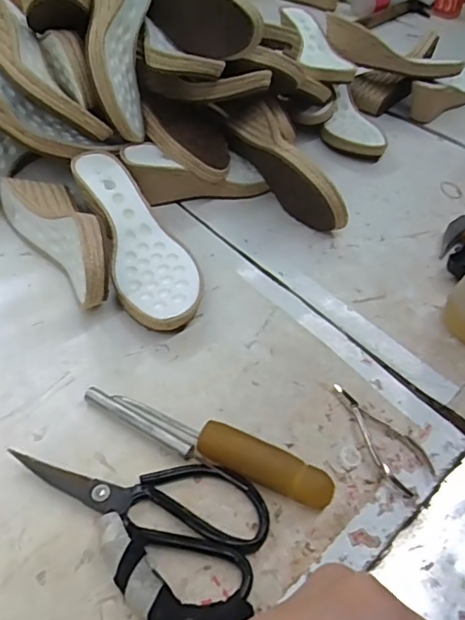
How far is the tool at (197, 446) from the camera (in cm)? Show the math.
Edge pixels: (85, 394), (334, 491)
Physical span across the view ~ 20.6 cm
Span in pixels = sqrt((334 - 85)**2 + (491 - 394)**2) = 267 px
Focal length ~ 510 px
Depth = focal length * physical span / span in pixels = 510 * 20.6 / 267 = 39.3 cm
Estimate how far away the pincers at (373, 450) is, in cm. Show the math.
Edge pixels: (334, 384), (433, 475)
Physical span across the view ~ 11.2 cm
Span in pixels = sqrt((433 - 334)**2 + (475 - 384)**2) = 134 px
Depth = focal length * physical span / span in pixels = 510 * 11.2 / 134 = 42.6 cm
